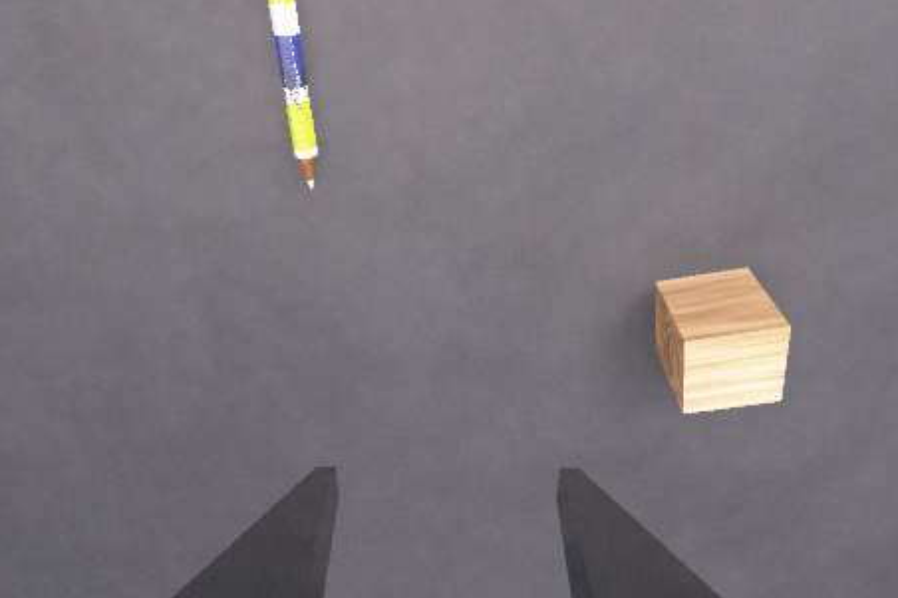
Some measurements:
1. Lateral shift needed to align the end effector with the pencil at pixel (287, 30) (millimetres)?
Roughly 58 mm left for the pencil at pixel (287, 30).
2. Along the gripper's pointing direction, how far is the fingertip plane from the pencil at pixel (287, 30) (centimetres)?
About 18.5 cm, forward only.
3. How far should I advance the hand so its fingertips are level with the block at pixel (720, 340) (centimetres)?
The block at pixel (720, 340): 14.7 cm.
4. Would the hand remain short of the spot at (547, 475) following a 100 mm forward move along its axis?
Yes.
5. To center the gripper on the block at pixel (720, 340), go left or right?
For the block at pixel (720, 340), it's right.
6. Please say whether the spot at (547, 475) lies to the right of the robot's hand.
Yes.
